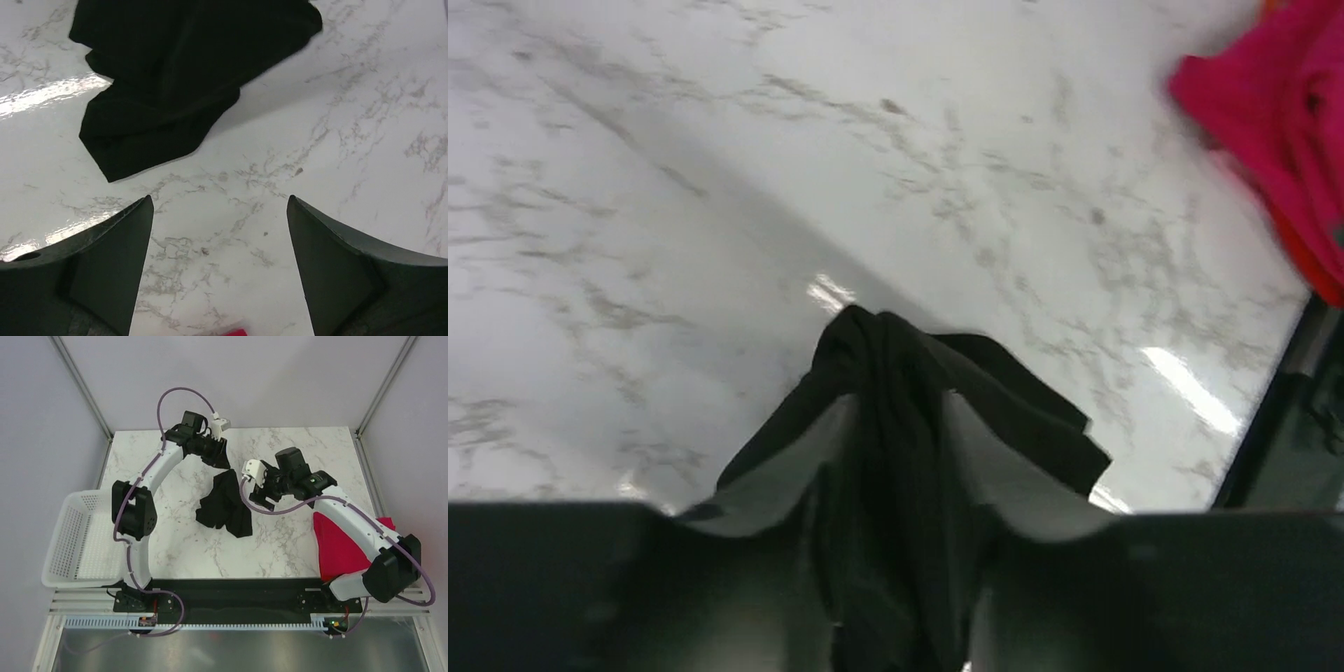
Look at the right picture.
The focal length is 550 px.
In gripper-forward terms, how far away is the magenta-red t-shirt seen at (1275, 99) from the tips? about 28.8 cm
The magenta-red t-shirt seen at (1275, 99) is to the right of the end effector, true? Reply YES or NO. YES
